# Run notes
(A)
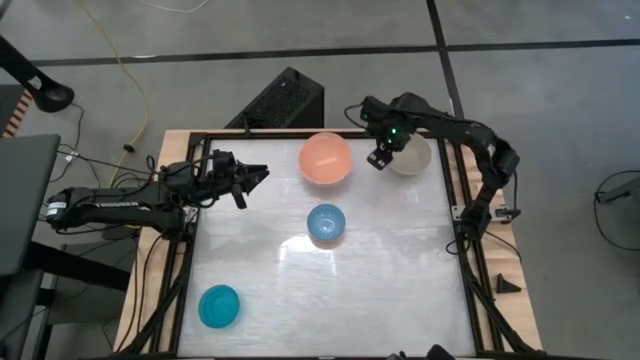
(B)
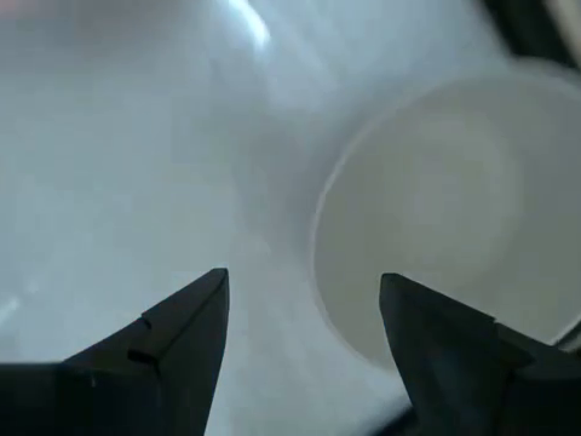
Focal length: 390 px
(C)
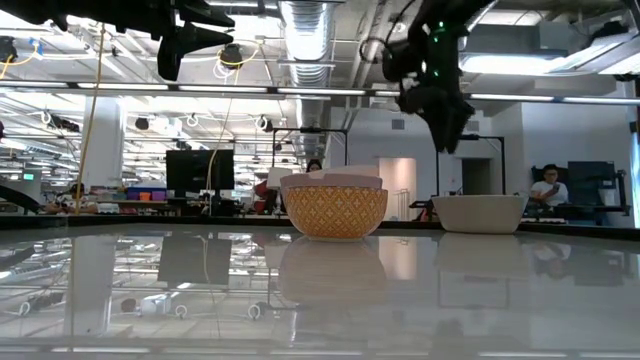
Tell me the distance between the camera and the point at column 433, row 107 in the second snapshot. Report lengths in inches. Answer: About 8.7 inches.
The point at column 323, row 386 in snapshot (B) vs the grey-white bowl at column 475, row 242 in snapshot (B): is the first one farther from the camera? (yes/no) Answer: Yes
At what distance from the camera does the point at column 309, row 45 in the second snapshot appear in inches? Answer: About 8.7 inches.
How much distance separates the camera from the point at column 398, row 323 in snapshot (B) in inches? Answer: Its depth is about 3.7 inches.
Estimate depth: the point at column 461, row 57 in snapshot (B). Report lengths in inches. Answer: Somewhere near 9.0 inches.
